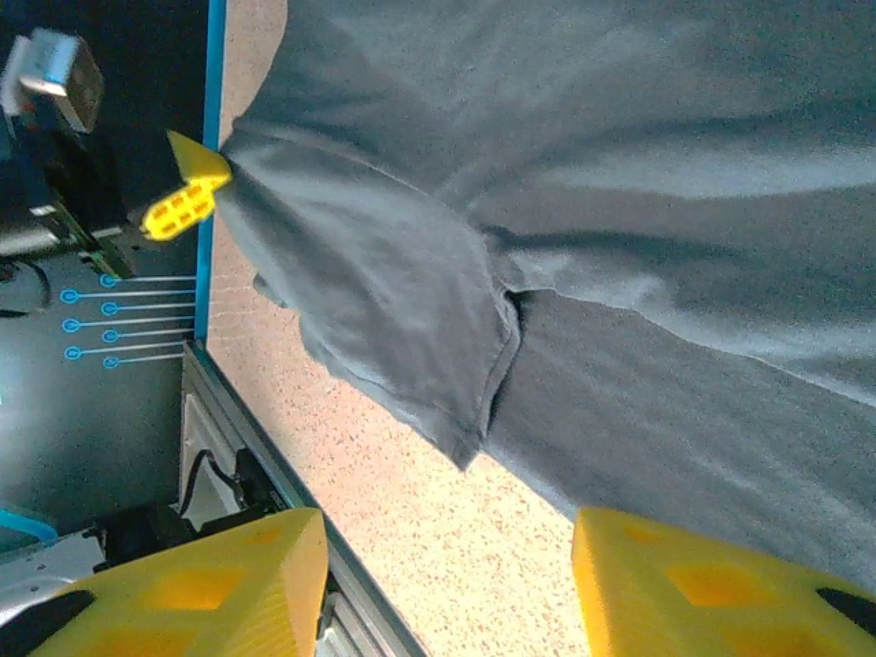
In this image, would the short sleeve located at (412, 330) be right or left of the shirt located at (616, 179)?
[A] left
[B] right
A
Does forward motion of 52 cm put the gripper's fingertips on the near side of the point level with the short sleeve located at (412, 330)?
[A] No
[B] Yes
A
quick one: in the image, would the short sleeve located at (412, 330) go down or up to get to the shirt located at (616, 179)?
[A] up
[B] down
A
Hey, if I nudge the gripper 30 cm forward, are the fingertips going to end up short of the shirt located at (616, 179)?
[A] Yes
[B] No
B
